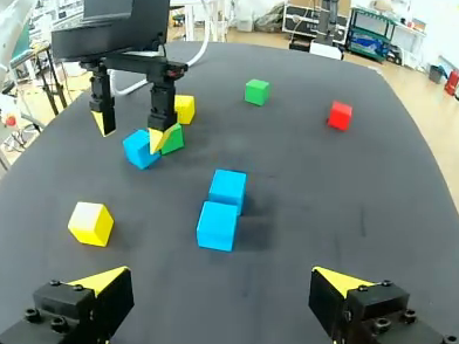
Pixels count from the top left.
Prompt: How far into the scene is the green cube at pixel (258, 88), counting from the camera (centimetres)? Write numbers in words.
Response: thirty-six centimetres

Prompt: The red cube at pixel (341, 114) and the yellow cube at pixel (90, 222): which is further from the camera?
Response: the red cube

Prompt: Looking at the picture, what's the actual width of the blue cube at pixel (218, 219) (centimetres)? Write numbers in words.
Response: three centimetres

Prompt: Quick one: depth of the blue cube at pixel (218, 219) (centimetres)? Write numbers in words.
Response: twenty centimetres

